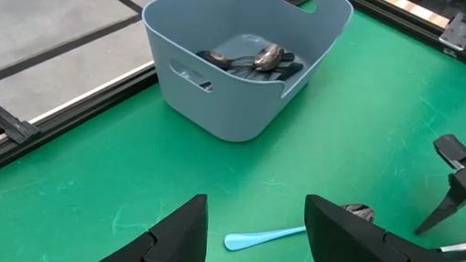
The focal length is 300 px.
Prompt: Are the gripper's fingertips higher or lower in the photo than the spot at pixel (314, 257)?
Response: The gripper's fingertips are higher in the photo.

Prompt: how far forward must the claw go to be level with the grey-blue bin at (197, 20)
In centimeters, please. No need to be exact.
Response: It's 36 cm.

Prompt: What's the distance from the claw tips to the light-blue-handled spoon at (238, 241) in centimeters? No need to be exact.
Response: The gap is 20 cm.

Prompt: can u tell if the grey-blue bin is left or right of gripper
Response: Pretty sure it's left.

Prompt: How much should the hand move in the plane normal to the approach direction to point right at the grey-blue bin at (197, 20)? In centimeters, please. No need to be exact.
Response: It's 6 cm to the left and 9 cm up in the gripper's frame.

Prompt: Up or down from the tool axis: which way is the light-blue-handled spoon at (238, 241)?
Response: Move the gripper down.

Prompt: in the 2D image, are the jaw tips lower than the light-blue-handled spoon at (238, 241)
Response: No.

